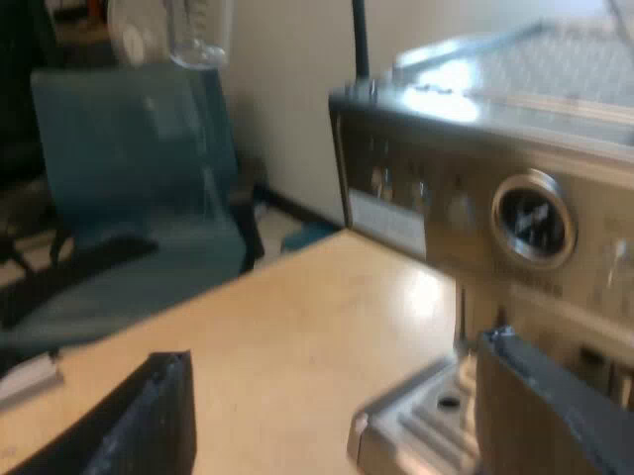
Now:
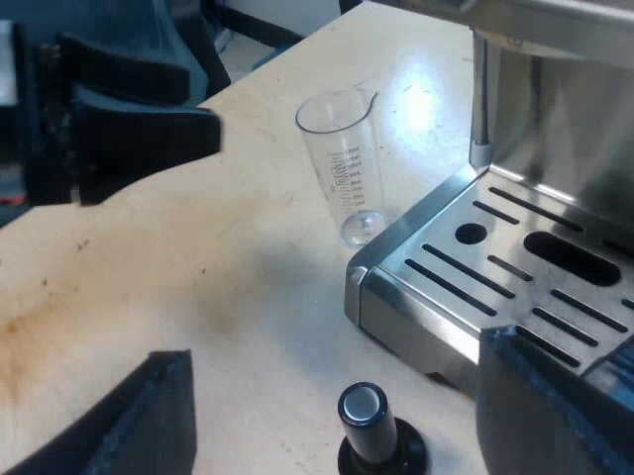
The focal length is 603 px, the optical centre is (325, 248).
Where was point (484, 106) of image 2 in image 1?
[464, 312]
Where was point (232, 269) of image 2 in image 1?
[258, 412]
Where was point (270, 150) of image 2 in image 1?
[299, 319]
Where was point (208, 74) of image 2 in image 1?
[247, 246]
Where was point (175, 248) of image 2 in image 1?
[213, 389]
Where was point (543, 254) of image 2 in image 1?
hidden
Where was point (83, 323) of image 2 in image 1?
hidden
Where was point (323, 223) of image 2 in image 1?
[335, 383]
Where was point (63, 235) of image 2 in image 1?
[122, 367]
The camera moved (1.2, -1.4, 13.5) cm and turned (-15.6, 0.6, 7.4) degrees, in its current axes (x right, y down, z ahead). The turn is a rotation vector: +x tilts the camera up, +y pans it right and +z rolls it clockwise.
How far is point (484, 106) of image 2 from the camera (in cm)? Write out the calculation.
Match in image 1: (464, 312)
Lens distortion: small
With the camera's turn undone = (464, 312) rotated by (15.6, -0.6, -7.4) degrees = (455, 129)
Parallax in x = 455 − 484 = -29 px
Pixels from centre = 455 − 325 = 130 px
Depth = (focal length × move right − pixels from centre × move ahead) / parallax = (603 × 1.2 − 130 × 13.5) / (-29) = (723.6 − 1755) / (-29) = -1031.4 / (-29) = 35.6 cm
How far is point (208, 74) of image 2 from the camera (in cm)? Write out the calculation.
Match in image 1: (247, 246)
Lens distortion: small
With the camera's turn undone = (247, 246) rotated by (15.6, -0.6, -7.4) degrees = (227, 89)
Parallax in x = 227 − 208 = 19 px
Pixels from centre = 227 − 325 = -98 px
Depth = (focal length × move right − pixels from centre × move ahead) / parallax = (603 × 1.2 − (-98) × 13.5) / 19 = (723.6 − (-1323)) / 19 = 2046.6 / 19 = 107.7 cm
